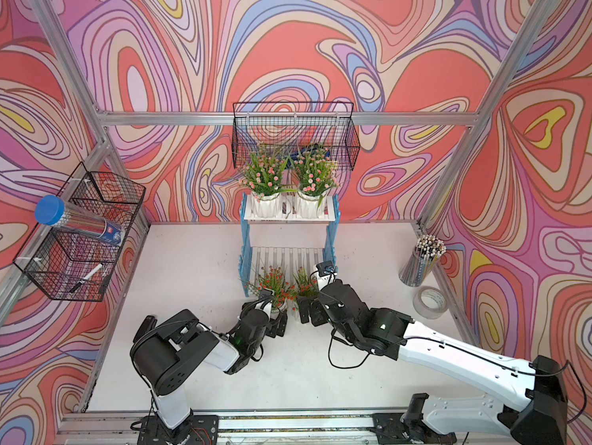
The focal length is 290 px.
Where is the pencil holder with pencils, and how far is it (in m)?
(428, 250), 0.902 m
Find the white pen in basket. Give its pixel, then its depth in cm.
(79, 284), 72.5 cm
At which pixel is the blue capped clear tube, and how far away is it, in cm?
(61, 213), 63.9 cm
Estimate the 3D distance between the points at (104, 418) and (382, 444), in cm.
72.3
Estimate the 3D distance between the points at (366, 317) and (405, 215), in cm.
84.7
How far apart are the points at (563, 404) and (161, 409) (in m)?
0.675
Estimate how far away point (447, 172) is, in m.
1.069
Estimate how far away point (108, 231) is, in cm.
75.7
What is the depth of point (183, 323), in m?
0.528
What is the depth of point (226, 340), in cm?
66.8
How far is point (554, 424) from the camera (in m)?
0.386
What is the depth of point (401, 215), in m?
1.260
